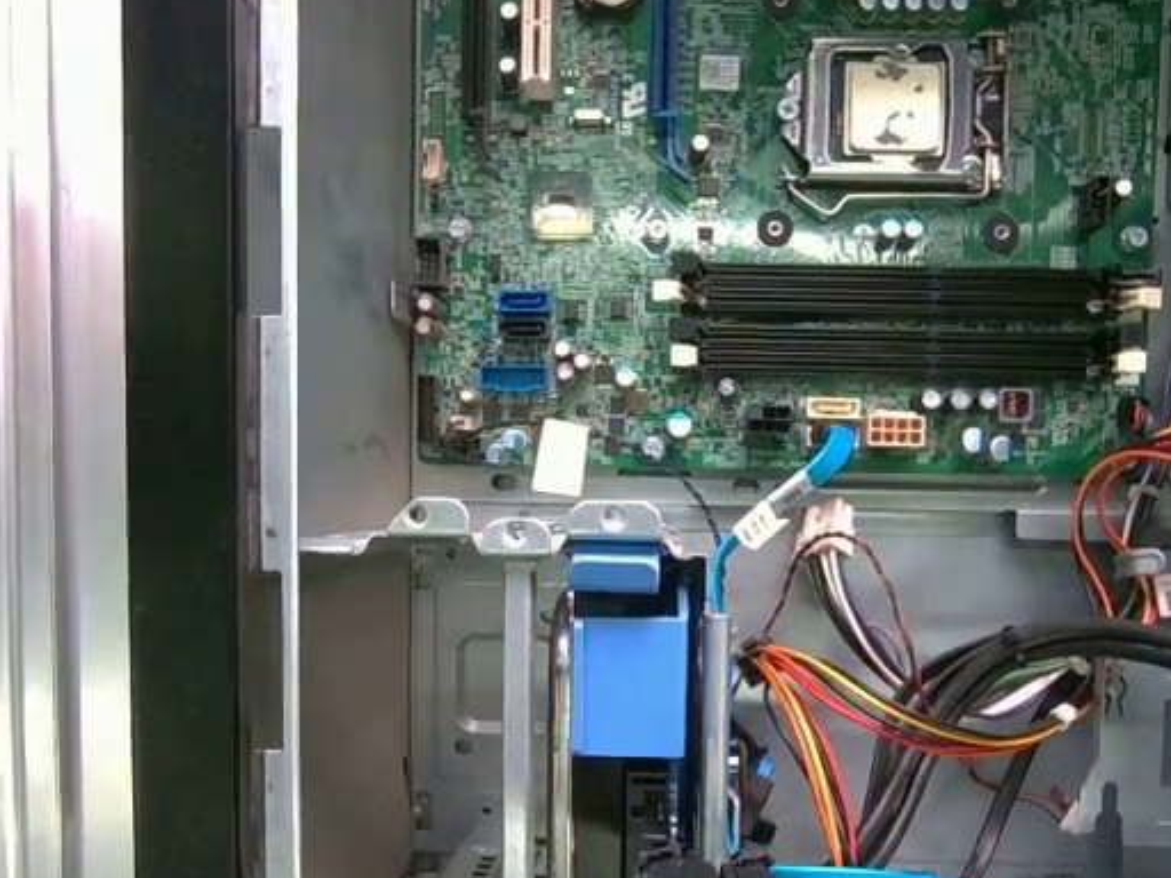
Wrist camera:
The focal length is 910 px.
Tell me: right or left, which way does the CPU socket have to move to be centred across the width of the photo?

left

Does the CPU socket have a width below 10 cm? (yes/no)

yes

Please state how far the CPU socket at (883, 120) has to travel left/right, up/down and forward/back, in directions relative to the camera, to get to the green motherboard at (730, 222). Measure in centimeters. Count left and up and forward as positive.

[4.9, -3.1, 0.9]

